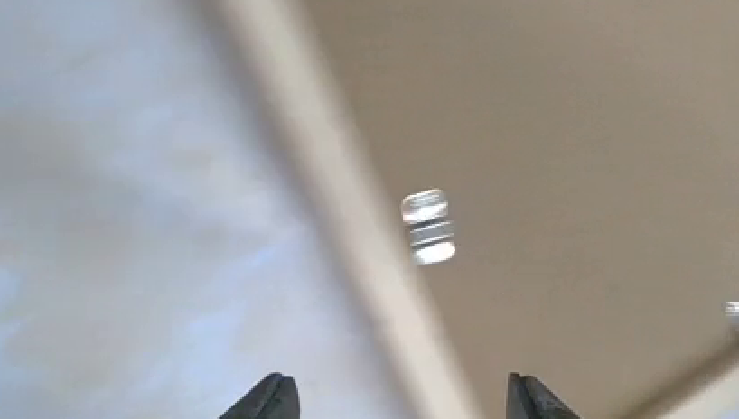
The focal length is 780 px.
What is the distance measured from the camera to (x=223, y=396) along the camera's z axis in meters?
0.24

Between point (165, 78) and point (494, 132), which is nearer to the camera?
point (165, 78)

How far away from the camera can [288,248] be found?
24.2 centimetres

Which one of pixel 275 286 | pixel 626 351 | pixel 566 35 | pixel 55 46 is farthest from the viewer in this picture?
pixel 626 351

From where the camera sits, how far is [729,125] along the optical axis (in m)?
0.29

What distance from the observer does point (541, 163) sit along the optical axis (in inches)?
10.44

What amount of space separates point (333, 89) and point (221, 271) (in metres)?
0.06

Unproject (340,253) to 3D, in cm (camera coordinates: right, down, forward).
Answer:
(-0.9, 1.4, 24.8)

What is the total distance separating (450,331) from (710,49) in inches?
5.47

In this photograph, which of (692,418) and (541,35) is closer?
(541,35)

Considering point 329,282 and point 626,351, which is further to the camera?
point 626,351

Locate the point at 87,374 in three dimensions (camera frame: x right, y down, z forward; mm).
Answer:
(-82, 49, 227)

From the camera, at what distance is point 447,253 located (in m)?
0.26

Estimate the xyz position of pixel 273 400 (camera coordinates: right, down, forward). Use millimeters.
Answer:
(-16, 31, 125)

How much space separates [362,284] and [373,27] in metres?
0.08

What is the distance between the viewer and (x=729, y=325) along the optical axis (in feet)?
0.97

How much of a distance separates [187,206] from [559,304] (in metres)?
0.13

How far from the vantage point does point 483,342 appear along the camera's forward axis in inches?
10.46

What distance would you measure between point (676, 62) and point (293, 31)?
0.452 feet

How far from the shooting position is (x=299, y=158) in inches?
9.47

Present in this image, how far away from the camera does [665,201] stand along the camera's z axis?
0.28 meters

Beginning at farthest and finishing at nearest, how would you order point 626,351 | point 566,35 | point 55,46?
point 626,351 > point 566,35 > point 55,46

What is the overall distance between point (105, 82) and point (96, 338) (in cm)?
7.3
